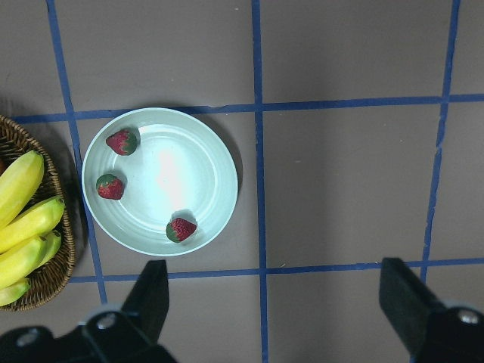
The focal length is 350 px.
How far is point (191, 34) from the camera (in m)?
0.42
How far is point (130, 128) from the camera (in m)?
0.44
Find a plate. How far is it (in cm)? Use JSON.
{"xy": [181, 165], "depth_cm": 46.3}
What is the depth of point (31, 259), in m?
0.42
